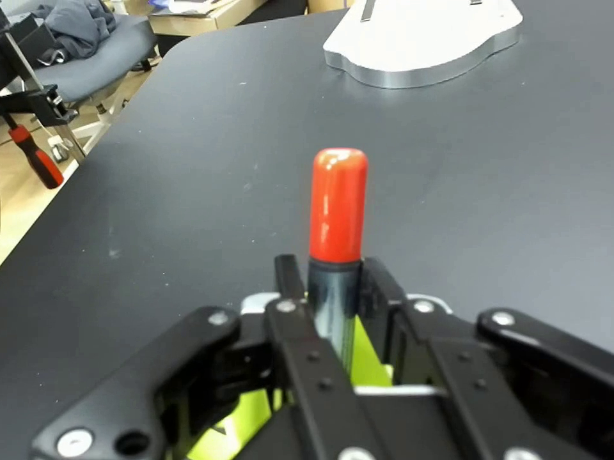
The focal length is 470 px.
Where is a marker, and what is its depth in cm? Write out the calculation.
Position in the image: (340, 163)
Edges: (310, 256), (360, 260)
Apparent size = √((360 - 310)² + (260 - 256)²) = 50 px
True size ≈ 1.7 cm
Distance = focal length · true size / apparent size = 470 · 1.7 / 50 = 16.0 cm
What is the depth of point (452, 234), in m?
0.312
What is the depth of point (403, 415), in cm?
9.0
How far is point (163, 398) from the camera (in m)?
0.093
